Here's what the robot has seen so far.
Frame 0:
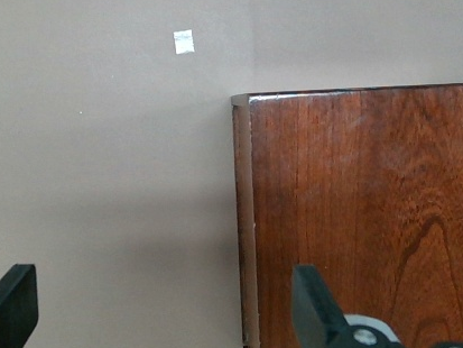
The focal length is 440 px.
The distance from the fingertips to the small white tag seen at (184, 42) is seventeen inches.
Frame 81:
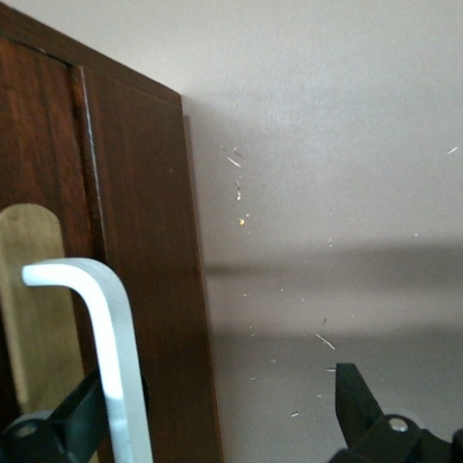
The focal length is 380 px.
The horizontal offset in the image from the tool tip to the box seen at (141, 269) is two inches to the left.
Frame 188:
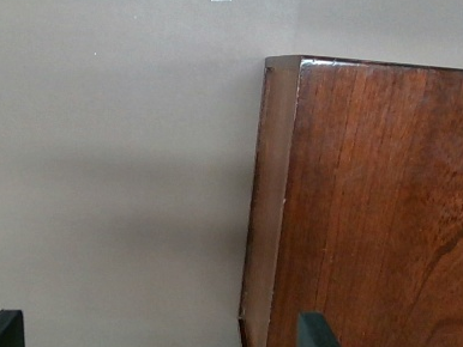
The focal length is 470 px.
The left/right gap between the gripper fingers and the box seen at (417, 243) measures seven inches to the right.
